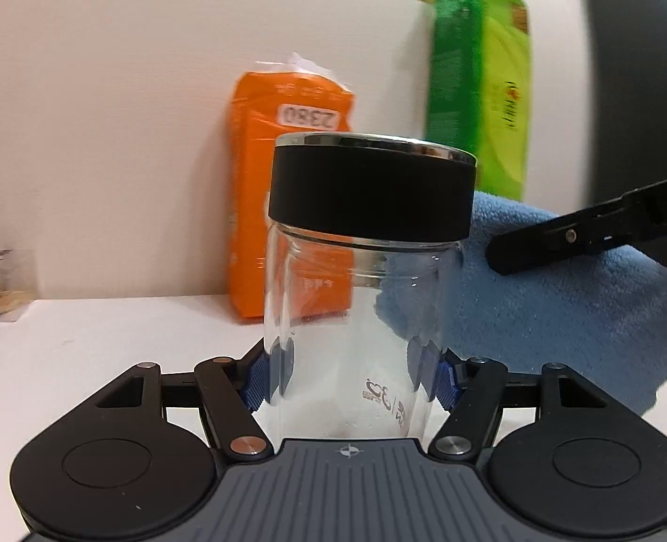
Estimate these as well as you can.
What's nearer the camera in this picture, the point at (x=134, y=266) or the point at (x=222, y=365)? The point at (x=222, y=365)
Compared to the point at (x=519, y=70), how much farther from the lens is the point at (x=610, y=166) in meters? 0.242 m
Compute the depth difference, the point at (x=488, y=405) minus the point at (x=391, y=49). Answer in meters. -0.384 m
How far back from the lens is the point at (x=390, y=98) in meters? 0.484 m
